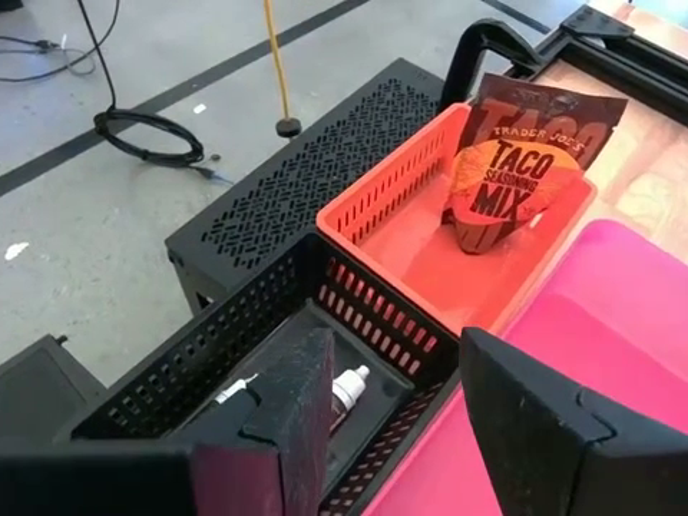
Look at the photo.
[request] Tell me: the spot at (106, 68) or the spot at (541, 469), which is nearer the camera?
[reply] The spot at (541, 469), by the look of it.
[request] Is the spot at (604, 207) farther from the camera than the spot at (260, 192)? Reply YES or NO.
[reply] NO
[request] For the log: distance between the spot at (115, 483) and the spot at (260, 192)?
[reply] Best guess: 0.666 m.
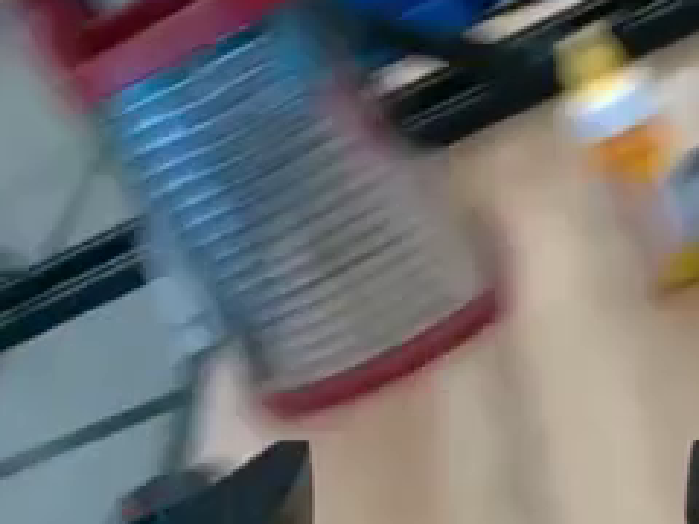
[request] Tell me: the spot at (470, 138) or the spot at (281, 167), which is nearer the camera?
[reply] The spot at (281, 167), by the look of it.
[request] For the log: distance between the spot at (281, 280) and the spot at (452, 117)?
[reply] Best guess: 0.210 m.
